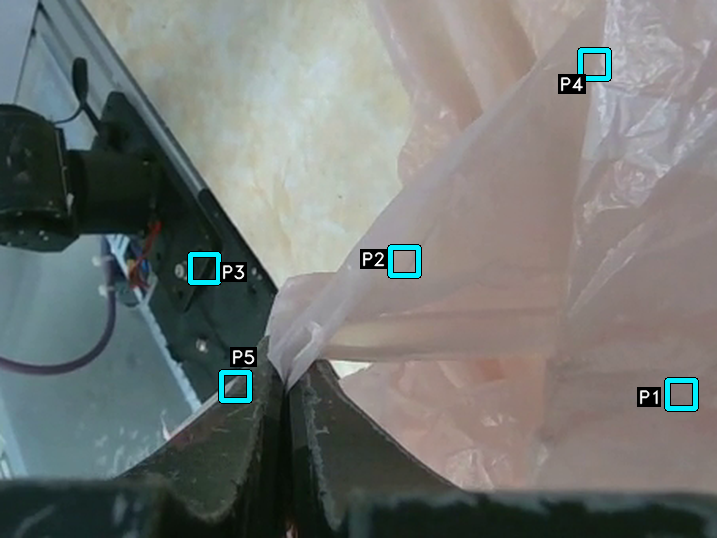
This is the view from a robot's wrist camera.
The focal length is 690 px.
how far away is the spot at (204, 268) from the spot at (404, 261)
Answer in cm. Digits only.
31.2
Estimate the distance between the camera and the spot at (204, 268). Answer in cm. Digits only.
46.5
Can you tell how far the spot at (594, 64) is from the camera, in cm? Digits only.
26.5
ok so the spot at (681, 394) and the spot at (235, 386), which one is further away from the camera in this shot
spot at (681, 394)
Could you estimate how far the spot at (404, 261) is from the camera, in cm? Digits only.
17.7
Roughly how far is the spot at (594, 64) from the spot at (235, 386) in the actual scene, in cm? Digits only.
21.2
